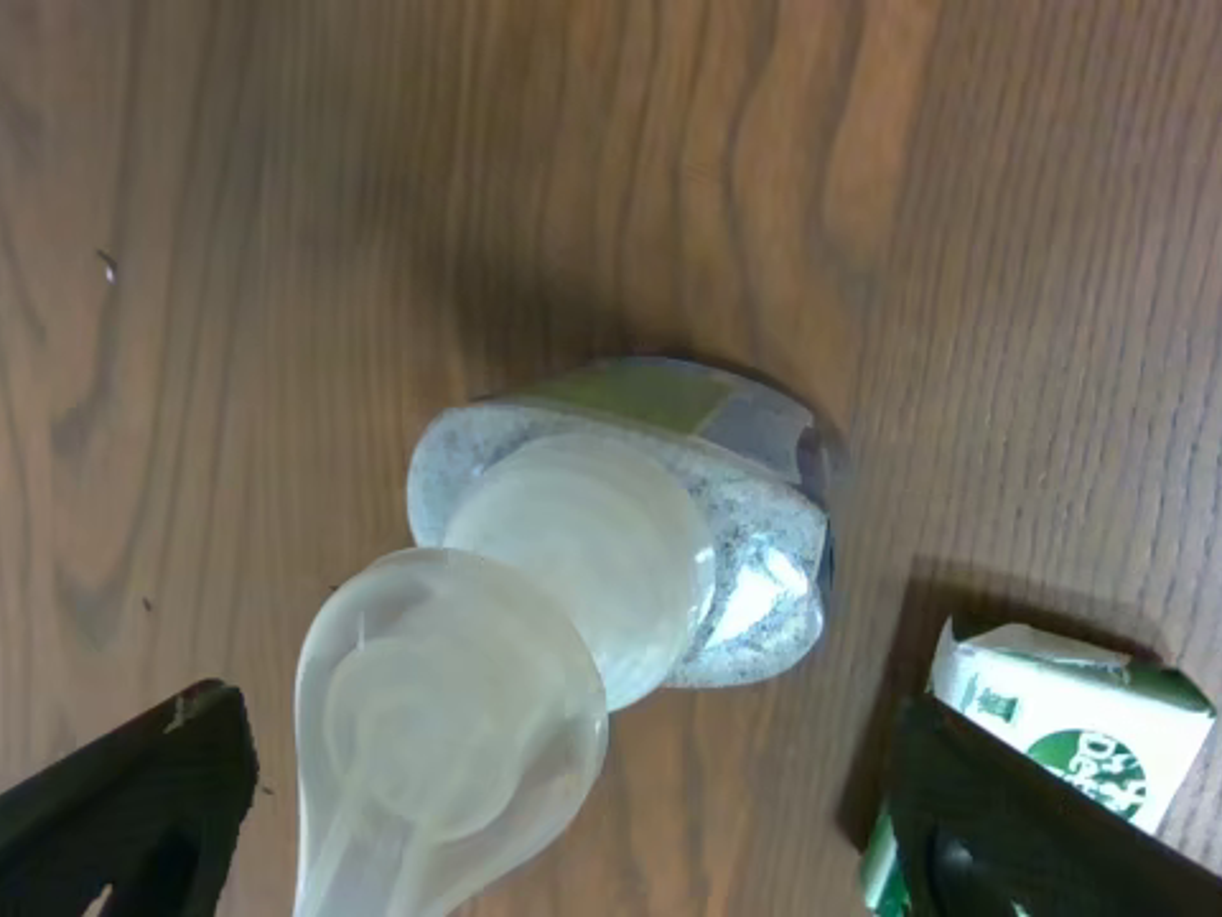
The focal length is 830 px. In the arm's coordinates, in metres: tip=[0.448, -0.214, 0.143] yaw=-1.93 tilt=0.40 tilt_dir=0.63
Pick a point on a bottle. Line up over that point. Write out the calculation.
Bottle: at (670, 576)
Where the gripper would land: (555, 758)
Offset right in the picture ~ 0.007 m
Offset up in the picture ~ 0.012 m
Picture right, in the arm's axes = (cos(yaw), sin(yaw)) = (cos(-1.93), sin(-1.93)) = (-0.352, -0.936)
Picture up, in the arm's axes = (-sin(yaw), cos(yaw)) = (0.936, -0.352)
Move = offset right * picture right + offset up * picture up = 0.007 * (-0.352, -0.936) + 0.012 * (0.936, -0.352) = (0.009, -0.011) m
Target = tip + move = (0.448, -0.214) + (0.009, -0.011) = (0.457, -0.225) m
Length of the move = sqrt(0.009**2 + (-0.011)**2) = 0.014 m
Lined up already (within 0.02 m)? 0.014 < 0.02, so yes
